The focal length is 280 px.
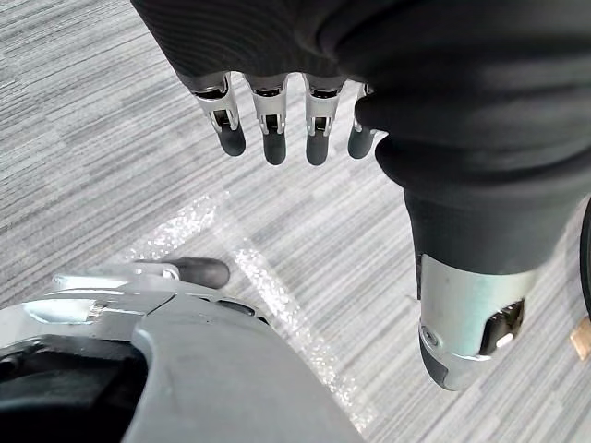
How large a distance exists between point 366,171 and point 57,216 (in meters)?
0.614

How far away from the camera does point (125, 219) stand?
0.515m

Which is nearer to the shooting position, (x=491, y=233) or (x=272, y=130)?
(x=491, y=233)

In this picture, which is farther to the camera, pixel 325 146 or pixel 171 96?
pixel 171 96

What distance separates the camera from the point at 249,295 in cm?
57.4

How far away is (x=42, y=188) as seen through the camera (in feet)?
1.581

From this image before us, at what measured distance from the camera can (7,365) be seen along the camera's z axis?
145 mm

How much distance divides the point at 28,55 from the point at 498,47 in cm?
73.1

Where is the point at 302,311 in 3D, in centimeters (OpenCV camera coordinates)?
(-0.1, 17.6, 60.6)

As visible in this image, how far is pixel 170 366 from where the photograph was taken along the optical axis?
0.111 metres

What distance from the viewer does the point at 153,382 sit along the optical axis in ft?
0.327

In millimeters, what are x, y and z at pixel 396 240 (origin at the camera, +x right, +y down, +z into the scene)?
(230, 24, 682)

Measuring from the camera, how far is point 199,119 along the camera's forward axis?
55.8 centimetres

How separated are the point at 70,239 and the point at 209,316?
47.1 cm

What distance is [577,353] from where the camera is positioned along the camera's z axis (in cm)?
87.7

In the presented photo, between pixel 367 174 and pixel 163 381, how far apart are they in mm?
626

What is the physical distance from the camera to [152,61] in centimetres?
53.7

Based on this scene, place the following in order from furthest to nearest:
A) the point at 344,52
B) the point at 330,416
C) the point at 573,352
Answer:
the point at 573,352
the point at 330,416
the point at 344,52

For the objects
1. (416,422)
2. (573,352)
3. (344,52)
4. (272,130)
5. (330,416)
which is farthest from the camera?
(573,352)

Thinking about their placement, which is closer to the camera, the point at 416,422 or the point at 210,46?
the point at 210,46

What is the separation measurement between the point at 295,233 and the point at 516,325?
1.755ft

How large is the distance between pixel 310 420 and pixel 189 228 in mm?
493

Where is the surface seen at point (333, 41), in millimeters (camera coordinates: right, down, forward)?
(7, -41, 61)
